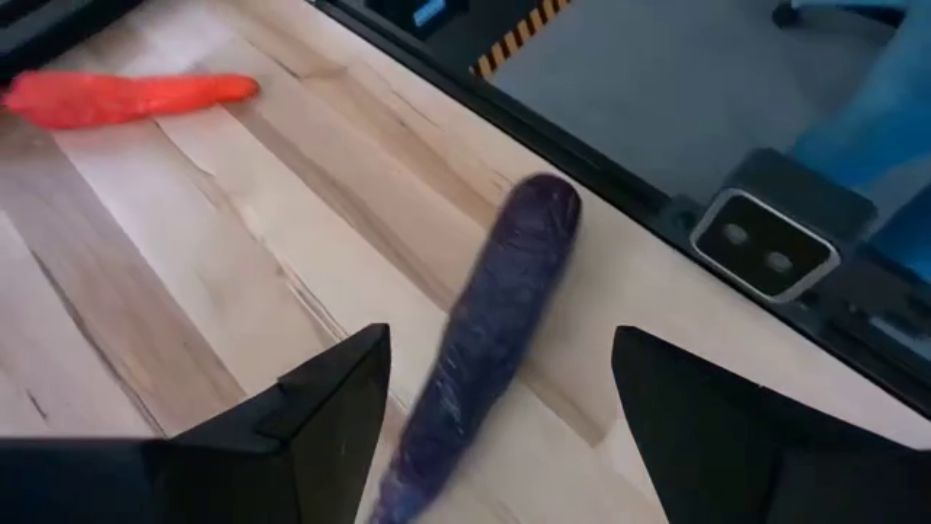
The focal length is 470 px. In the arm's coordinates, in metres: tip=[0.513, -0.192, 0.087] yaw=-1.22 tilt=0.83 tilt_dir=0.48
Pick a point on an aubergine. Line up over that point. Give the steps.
Aubergine: at (496, 313)
Spot straight below the gripper: (526, 418)
Offset right in the picture ≈ -0.008 m
Offset up in the picture ≈ 0.033 m
Picture right, in the arm's axes = (cos(yaw), sin(yaw)) = (cos(-1.22), sin(-1.22)) = (0.344, -0.939)
Picture up, in the arm's axes = (-sin(yaw), cos(yaw)) = (0.939, 0.344)
Move = offset right * picture right + offset up * picture up = -0.008 * (0.344, -0.939) + 0.033 * (0.939, 0.344) = (0.028, 0.019) m
New position = tip + move = (0.513, -0.192) + (0.028, 0.019) = (0.541, -0.173) m
Length of the move = sqrt(0.028^2 + 0.019^2) = 0.034 m
Lined up before moving (within 0.02 m)? 0.034 >= 0.02, so no
